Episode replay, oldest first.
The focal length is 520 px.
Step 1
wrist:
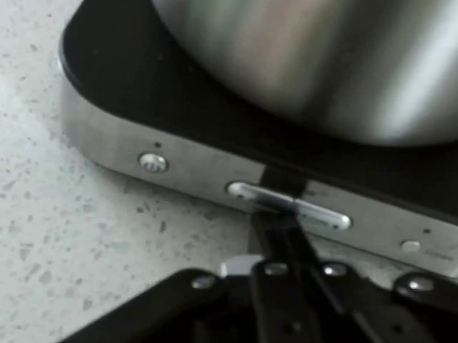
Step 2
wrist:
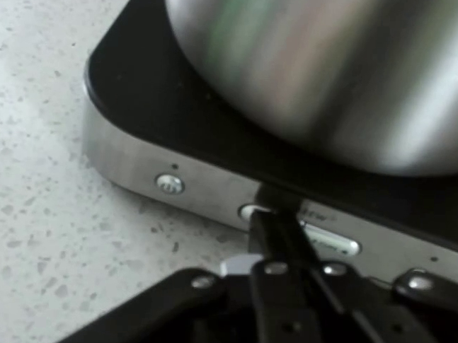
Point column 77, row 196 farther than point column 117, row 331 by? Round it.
8 cm.
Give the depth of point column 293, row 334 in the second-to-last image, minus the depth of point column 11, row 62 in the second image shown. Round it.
-12 cm.
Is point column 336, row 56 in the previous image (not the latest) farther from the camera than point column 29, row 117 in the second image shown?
No.
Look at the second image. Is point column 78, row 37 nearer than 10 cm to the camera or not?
No.
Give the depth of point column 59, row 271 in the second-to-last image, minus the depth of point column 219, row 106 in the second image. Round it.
-2 cm.
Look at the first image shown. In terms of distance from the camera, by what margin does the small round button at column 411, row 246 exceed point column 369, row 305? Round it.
6 cm.
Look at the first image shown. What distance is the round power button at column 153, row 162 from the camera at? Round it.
16 cm.
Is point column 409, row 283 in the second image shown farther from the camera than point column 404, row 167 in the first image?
No.
